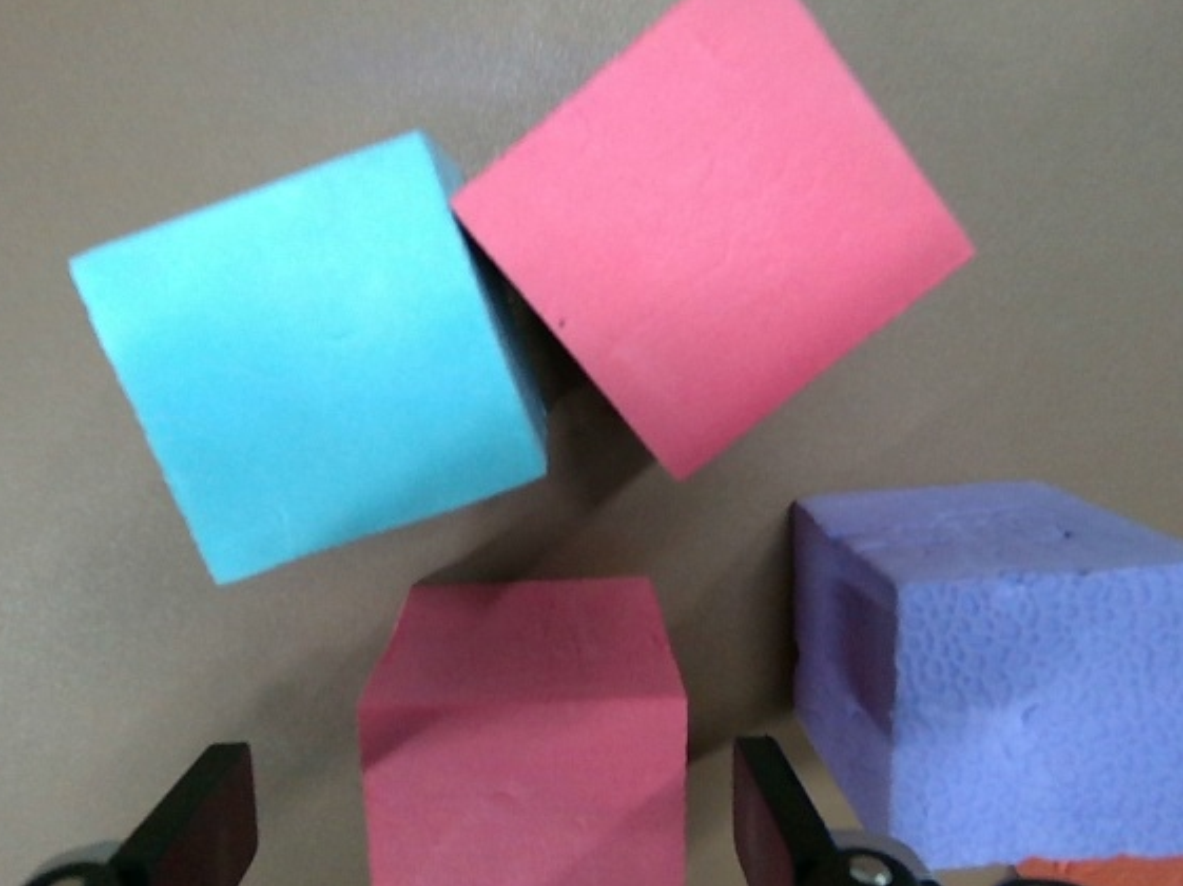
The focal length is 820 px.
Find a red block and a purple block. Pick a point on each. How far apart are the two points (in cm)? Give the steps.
Red block: at (524, 714), depth ≈ 14.1 cm
Purple block: at (1011, 644), depth ≈ 13.8 cm
Offset in the image plane ≈ 8.4 cm
Depth offset = 14.1 - 13.8 = 0.3 cm
Straight-line distance = √(offset in the image plane² + depth offset²) = √(8.4² + 0.3²) = 8.4 cm
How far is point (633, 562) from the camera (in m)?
0.20
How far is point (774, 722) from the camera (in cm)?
20.6
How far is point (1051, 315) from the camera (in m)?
0.18
